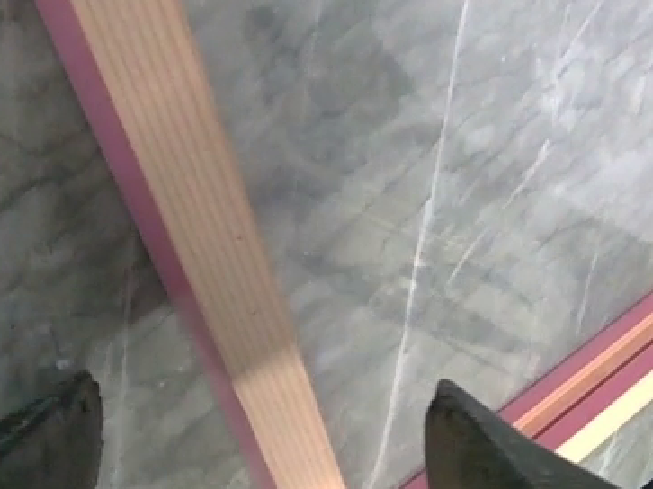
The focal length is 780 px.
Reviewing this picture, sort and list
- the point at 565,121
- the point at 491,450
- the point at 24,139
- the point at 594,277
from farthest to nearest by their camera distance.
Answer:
the point at 594,277
the point at 565,121
the point at 24,139
the point at 491,450

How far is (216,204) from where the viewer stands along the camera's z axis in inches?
5.42

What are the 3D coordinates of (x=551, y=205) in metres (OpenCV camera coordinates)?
(0.062, -0.010, 0.220)

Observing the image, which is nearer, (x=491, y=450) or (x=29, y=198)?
(x=491, y=450)

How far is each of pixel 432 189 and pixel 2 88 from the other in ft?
0.34

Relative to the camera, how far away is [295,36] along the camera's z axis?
0.15 m

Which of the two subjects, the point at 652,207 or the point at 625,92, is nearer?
the point at 625,92

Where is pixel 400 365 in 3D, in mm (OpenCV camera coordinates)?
(20, 33, 208)

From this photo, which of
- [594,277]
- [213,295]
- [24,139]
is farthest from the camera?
[594,277]

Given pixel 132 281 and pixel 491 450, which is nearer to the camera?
pixel 491 450

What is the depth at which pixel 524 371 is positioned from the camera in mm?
244

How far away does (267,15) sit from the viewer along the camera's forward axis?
146 millimetres

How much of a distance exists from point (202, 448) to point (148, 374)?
2.7cm

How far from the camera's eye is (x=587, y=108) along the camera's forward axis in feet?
0.70

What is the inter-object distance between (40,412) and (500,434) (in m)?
0.07

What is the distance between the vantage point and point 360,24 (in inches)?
6.26

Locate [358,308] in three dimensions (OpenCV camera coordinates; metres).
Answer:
(0.008, 0.016, 0.190)

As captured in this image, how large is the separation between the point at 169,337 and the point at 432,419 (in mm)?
56

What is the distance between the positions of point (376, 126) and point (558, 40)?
0.187 ft

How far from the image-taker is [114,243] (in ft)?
0.47

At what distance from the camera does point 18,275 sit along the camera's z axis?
13.6 cm

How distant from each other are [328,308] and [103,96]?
0.08 meters

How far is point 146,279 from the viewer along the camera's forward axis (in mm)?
152
